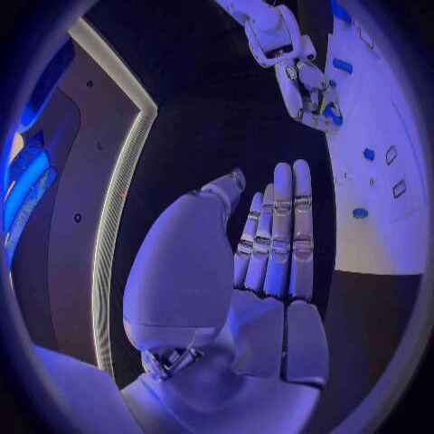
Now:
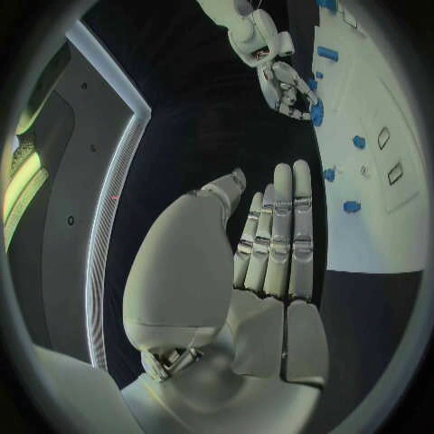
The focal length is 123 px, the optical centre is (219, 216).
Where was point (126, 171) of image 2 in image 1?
[132, 169]
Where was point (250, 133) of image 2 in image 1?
[259, 134]
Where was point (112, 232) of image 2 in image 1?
[119, 231]
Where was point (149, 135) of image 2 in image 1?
[156, 133]
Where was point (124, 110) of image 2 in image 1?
[130, 108]
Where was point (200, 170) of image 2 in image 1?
[209, 170]
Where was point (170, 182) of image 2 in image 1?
[178, 181]
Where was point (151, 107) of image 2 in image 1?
[158, 105]
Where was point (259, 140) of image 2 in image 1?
[267, 141]
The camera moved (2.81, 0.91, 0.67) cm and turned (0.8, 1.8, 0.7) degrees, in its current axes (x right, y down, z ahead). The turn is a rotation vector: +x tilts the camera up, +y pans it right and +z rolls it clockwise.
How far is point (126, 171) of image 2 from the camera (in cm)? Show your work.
Same point in image 1: (132, 169)
Lens distortion: too large to triangulate
Depth by eye ≈ 107.0 cm
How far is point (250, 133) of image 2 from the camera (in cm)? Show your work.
Same point in image 1: (259, 134)
Lens distortion: too large to triangulate
Depth by eye ≈ 65.4 cm
